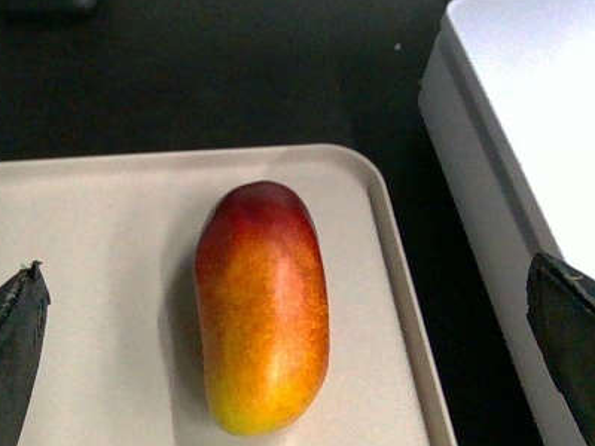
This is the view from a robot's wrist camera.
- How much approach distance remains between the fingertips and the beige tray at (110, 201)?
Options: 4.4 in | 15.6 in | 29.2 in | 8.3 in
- 8.3 in
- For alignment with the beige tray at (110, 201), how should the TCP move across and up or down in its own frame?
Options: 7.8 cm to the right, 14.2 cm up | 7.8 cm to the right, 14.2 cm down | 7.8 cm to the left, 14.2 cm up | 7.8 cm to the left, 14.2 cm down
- 7.8 cm to the left, 14.2 cm down
